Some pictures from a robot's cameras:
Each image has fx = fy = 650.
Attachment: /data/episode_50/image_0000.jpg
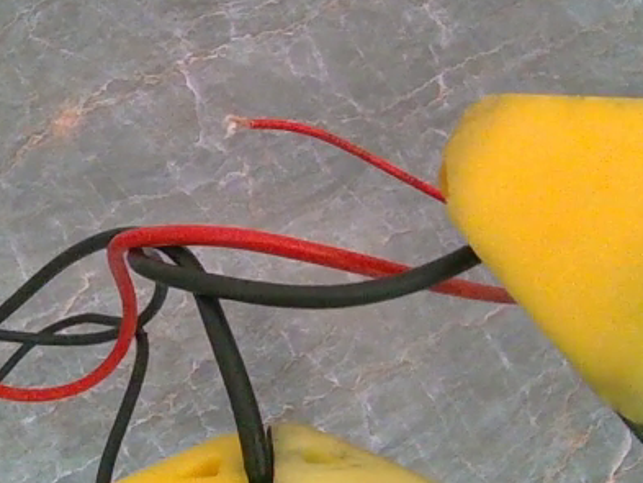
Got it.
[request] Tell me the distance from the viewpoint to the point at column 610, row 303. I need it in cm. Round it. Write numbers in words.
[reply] seven centimetres
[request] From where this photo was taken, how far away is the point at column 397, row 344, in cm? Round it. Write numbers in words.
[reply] thirty-one centimetres
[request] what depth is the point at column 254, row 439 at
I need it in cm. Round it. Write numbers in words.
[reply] eight centimetres
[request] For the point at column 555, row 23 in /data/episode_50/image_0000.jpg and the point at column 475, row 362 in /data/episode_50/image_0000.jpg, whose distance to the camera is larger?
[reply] the point at column 555, row 23 in /data/episode_50/image_0000.jpg
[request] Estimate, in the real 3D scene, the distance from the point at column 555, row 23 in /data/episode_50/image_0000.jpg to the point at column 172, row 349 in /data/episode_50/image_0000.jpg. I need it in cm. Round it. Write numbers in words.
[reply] twenty-nine centimetres
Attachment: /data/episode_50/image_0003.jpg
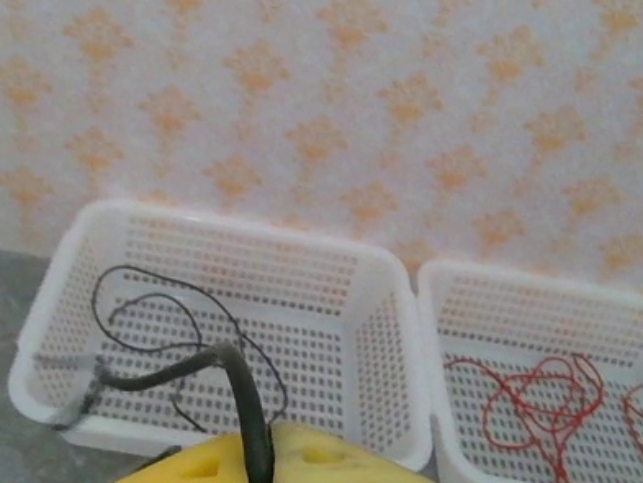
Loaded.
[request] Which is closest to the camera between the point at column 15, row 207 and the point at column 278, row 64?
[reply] the point at column 278, row 64
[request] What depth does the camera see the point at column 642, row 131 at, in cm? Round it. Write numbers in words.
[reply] sixty-two centimetres
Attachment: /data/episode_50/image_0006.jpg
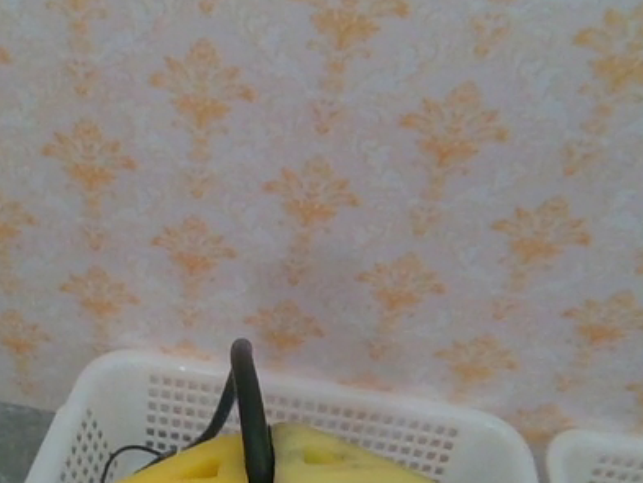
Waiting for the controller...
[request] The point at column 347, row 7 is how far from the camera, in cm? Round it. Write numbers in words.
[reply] thirty-two centimetres
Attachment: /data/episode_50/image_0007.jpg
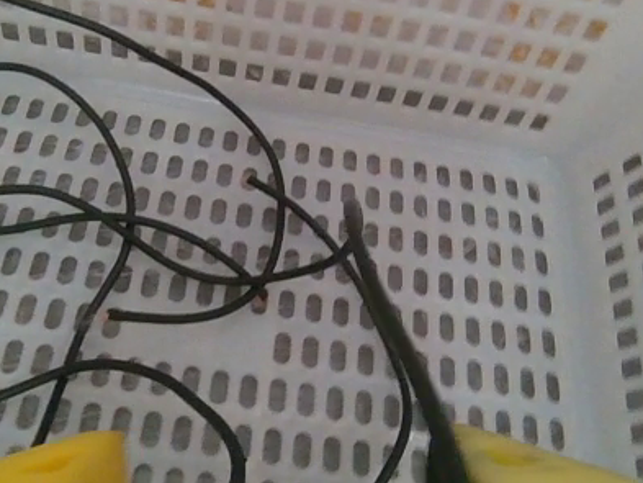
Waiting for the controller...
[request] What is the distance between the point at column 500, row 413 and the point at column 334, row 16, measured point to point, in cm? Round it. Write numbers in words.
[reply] fifteen centimetres
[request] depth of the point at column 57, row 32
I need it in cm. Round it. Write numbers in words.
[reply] twenty-three centimetres
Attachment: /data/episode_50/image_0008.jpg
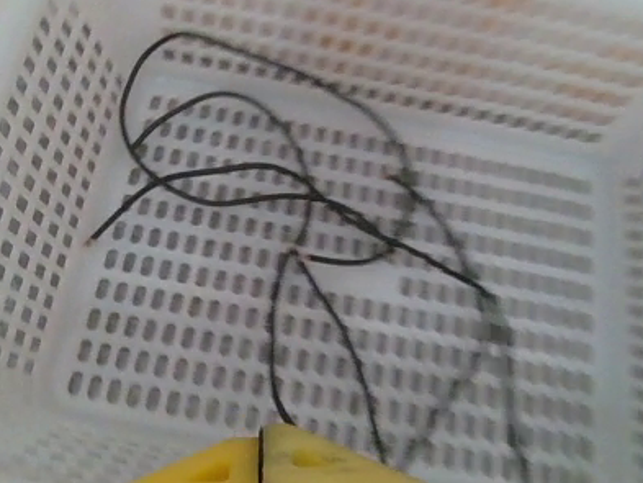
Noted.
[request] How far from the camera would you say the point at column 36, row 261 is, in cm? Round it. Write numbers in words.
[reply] twenty-eight centimetres
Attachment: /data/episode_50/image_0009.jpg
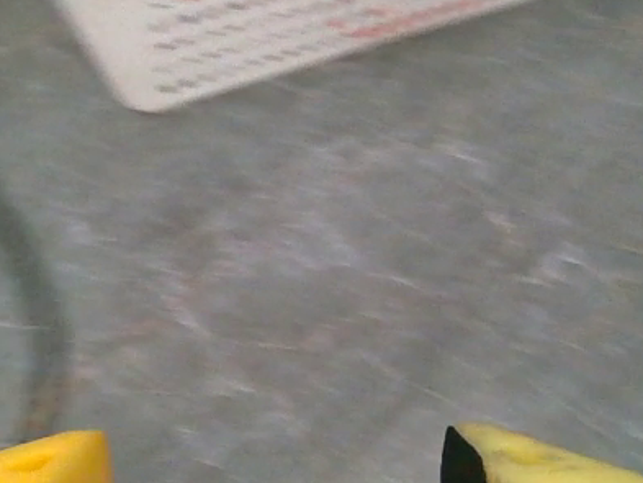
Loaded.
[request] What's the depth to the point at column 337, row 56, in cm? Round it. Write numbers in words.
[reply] thirty-four centimetres
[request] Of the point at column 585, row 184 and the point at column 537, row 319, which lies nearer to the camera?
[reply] the point at column 537, row 319
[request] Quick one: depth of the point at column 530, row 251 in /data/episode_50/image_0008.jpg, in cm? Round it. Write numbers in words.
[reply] thirty-six centimetres
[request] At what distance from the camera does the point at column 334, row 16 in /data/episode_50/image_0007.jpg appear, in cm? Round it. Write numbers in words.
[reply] twenty-three centimetres
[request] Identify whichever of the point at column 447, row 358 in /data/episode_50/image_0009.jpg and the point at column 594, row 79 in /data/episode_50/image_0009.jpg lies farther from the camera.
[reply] the point at column 594, row 79 in /data/episode_50/image_0009.jpg
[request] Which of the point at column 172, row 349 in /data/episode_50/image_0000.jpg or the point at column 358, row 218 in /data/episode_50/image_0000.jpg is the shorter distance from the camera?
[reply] the point at column 172, row 349 in /data/episode_50/image_0000.jpg
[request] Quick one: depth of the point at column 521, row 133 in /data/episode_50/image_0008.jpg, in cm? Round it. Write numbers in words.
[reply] thirty-seven centimetres
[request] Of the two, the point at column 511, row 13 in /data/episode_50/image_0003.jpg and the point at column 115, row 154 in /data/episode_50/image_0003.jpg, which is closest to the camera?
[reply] the point at column 511, row 13 in /data/episode_50/image_0003.jpg
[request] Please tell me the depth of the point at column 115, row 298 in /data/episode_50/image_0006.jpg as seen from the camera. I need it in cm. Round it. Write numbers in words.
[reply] forty-seven centimetres
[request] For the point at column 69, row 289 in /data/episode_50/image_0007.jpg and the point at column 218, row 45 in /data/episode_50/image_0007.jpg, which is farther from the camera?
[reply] the point at column 218, row 45 in /data/episode_50/image_0007.jpg
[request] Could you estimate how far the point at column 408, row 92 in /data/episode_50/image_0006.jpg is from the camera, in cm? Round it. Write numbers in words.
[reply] thirty-five centimetres
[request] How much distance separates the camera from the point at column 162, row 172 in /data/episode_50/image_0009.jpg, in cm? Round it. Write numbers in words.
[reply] twenty-eight centimetres
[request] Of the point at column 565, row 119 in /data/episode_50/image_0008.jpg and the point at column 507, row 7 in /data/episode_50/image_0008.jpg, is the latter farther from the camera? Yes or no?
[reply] no
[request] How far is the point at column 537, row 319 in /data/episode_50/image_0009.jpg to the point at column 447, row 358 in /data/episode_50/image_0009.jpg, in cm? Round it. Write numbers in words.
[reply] four centimetres
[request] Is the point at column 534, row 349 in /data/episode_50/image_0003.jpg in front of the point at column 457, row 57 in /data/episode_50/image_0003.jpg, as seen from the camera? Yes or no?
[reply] no
